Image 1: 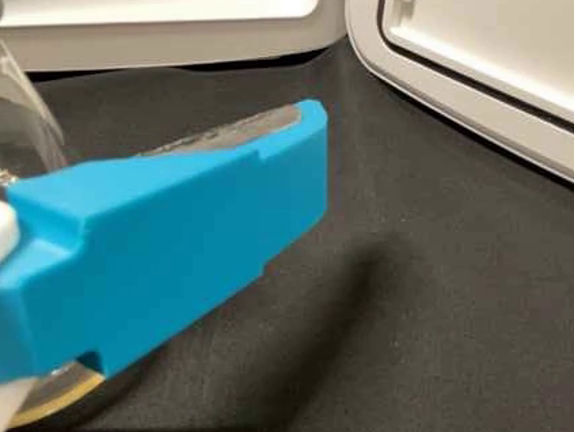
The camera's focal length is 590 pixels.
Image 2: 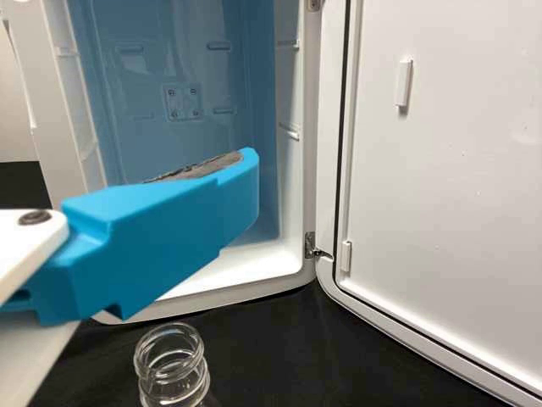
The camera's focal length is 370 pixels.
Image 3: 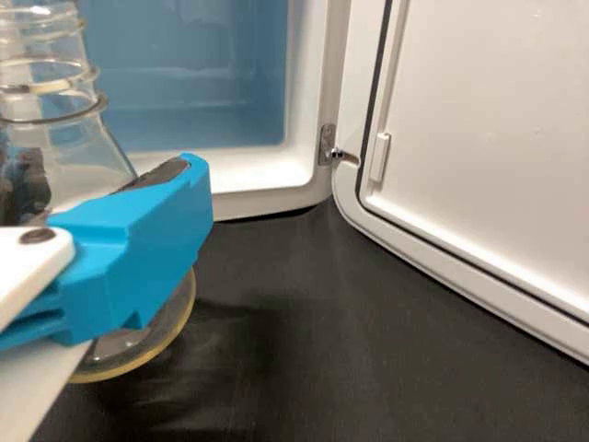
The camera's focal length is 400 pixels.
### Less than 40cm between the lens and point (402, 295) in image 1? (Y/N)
Y

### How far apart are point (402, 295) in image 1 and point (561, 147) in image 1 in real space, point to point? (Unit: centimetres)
10.8cm

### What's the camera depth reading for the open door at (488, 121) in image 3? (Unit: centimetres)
22.0cm

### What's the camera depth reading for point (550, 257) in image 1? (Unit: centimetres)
22.3cm

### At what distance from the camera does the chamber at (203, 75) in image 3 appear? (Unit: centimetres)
47.1cm

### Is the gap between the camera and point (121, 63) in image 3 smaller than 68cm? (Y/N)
Y

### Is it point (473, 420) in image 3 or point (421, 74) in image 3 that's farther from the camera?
Point (421, 74) in image 3

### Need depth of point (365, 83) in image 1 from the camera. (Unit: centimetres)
32.6cm

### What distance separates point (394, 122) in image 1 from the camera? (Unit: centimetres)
29.6cm

